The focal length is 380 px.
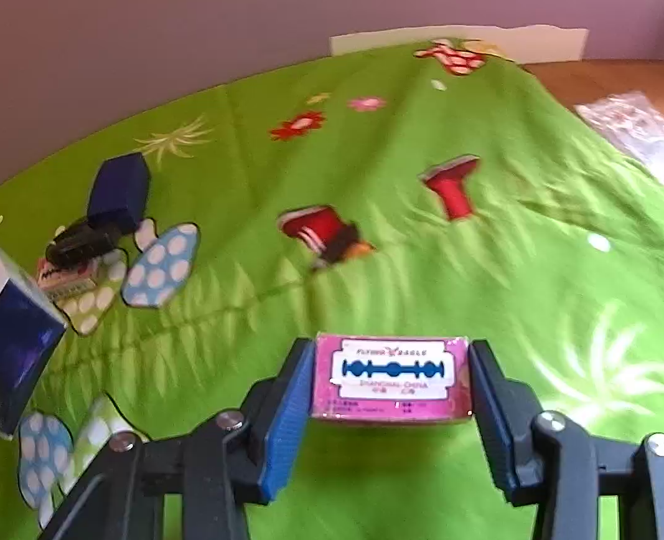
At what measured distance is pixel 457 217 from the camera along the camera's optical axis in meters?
0.14

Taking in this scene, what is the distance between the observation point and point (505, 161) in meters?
0.16

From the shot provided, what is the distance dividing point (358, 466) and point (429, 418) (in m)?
0.02

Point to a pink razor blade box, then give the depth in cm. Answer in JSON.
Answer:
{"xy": [391, 378], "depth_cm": 10.3}

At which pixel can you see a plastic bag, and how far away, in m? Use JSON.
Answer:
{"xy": [636, 127], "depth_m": 0.210}

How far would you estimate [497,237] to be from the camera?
0.13m

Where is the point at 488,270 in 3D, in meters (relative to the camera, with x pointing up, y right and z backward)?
(-0.001, 0.054, -0.126)

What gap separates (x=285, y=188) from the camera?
0.16m

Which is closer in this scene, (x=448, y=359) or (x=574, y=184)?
(x=448, y=359)

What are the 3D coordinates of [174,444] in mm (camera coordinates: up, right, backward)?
(-38, -36, -73)

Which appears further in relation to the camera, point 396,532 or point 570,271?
point 570,271

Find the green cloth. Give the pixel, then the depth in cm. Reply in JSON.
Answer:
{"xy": [511, 265], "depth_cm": 12.6}

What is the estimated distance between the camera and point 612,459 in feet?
0.18

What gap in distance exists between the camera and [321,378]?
108 millimetres

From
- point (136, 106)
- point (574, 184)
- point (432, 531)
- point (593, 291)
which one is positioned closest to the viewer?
point (432, 531)

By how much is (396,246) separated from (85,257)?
14.0 centimetres

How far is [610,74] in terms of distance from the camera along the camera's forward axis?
285mm

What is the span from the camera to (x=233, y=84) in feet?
0.74

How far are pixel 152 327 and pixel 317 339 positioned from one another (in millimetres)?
65

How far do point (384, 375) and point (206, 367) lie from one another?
0.193ft

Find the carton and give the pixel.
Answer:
[1, 314]
